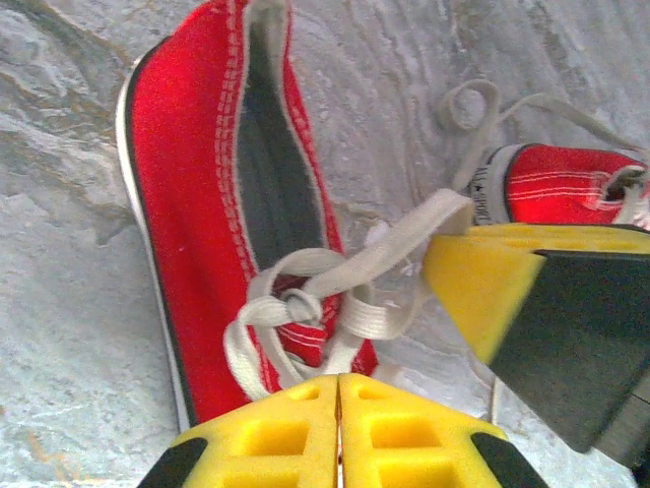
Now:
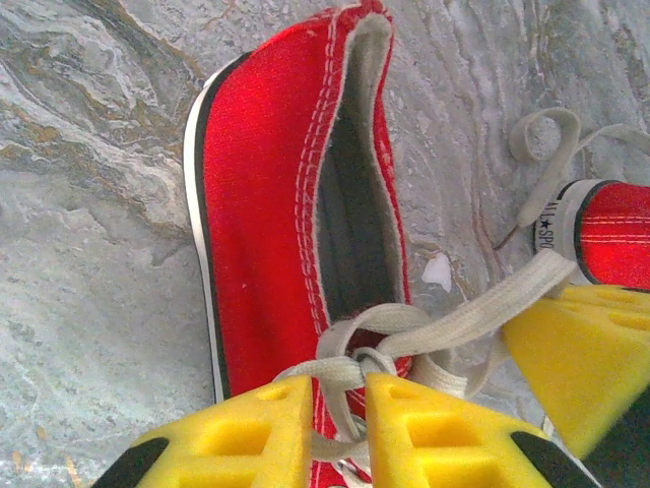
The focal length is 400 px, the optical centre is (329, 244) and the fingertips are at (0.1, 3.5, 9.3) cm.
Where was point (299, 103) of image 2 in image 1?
[210, 75]
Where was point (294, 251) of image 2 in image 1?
[220, 211]
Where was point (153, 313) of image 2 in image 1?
[103, 290]
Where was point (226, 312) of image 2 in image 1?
[170, 279]
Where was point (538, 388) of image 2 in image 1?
[449, 313]
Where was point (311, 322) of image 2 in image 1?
[241, 273]
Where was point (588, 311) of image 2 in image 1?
[490, 241]
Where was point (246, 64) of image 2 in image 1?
[164, 45]
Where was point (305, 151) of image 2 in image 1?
[220, 118]
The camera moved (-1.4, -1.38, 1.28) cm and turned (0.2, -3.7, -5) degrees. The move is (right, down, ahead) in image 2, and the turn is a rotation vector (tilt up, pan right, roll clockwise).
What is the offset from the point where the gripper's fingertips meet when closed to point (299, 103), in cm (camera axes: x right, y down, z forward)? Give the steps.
Same point in image 1: (210, 75)
Lens distortion: small
With the camera's turn undone = (210, 75) rotated by (-0.2, 3.7, 5) degrees = (252, 71)
Parallax in x = 252 - 299 = -47 px
Pixels from centre = 252 - 329 = -77 px
Depth = (focal length × move right - pixels from centre × move ahead) / parallax = (400 × (-1.4) - (-77) × 1.28) / (-47) = (-560 - (-98.56)) / (-47) = -461.44 / (-47) = 9.8 cm
Right of the camera = (x - centre x) × depth / focal length = (299 - 329) × 9.8 / 400 = -0.7 cm
Down from the camera = (y - centre y) × depth / focal length = (103 - 244) × 9.8 / 400 = -3.5 cm
From the fingertips = (right, down, depth) - fingertips = (-0.7, -3.5, 9.8) - (0.1, 3.5, 9.3) = (-0.8, -7.0, 0.5) cm
Between the fingers? no
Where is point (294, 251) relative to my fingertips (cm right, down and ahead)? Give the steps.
Same point in image 1: (220, 211)
Lens distortion: small
With the camera's turn undone = (220, 211) rotated by (-0.2, 3.7, 5) degrees = (250, 205)
Parallax in y = 205 - 251 = -46 px
Pixels from centre = 205 - 244 = -39 px
Depth = (focal length × move down - pixels from centre × move ahead) / parallax = (400 × (-1.38) - (-39) × 1.28) / (-46) = (-552 - (-49.92)) / (-46) = -502.08 / (-46) = 10.9 cm
Right of the camera = (x - centre x) × depth / focal length = (294 - 329) × 10.9 / 400 = -1.0 cm
Down from the camera = (y - centre y) × depth / focal length = (251 - 244) × 10.9 / 400 = 0.2 cm
From the fingertips = (right, down, depth) - fingertips = (-1.0, 0.2, 10.9) - (0.1, 3.5, 9.3) = (-1.1, -3.3, 1.6) cm
Between the fingers? no
